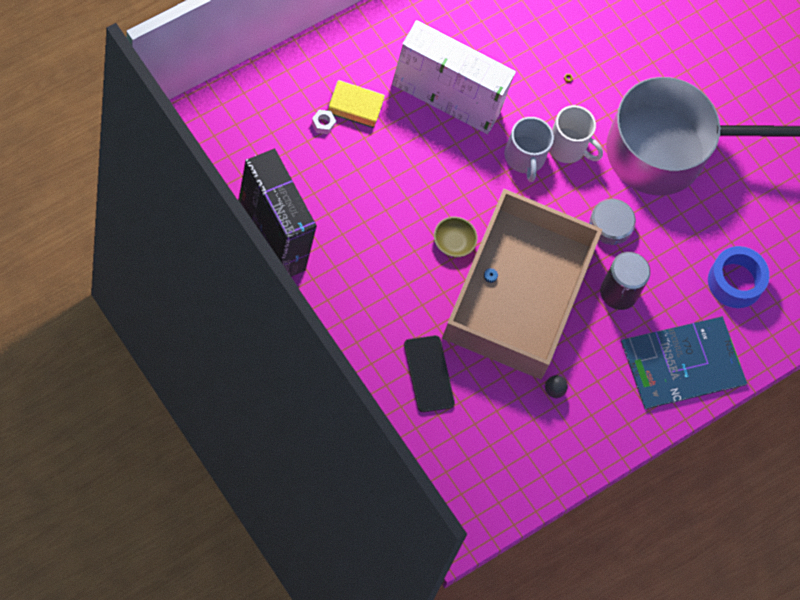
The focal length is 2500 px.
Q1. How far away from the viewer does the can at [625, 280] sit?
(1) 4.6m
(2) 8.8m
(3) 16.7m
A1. 1

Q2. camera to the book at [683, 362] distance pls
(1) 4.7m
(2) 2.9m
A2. 1

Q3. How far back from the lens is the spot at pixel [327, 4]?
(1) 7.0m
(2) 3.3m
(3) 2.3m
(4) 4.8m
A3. 4

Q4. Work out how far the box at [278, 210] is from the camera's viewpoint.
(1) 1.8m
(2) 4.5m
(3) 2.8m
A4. 2

